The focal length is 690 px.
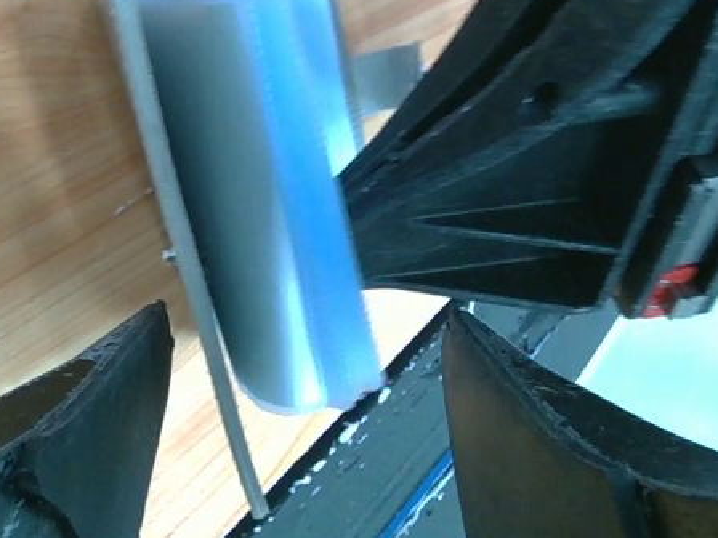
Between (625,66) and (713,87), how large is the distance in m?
0.017

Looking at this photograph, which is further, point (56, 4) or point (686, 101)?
point (56, 4)

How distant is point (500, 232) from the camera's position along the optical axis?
15.9 centimetres

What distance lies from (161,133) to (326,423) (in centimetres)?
13.8

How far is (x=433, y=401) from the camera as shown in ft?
1.041

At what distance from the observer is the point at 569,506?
0.081m

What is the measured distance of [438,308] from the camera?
307 millimetres

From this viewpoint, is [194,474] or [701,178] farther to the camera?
[194,474]

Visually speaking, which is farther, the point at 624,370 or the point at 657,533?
the point at 624,370

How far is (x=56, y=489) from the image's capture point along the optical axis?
7.9cm

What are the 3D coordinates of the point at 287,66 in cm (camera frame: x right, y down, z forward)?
(-1.5, -4.2, 14.2)

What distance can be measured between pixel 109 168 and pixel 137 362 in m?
0.078

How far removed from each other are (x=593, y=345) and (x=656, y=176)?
32.2cm

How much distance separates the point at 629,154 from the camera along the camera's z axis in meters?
0.141

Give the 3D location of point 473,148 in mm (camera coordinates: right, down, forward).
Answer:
(23, -25, 141)

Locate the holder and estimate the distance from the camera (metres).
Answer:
(257, 168), 0.144 metres

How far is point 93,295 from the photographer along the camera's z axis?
0.179 meters

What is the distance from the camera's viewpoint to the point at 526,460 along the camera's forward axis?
0.312 feet
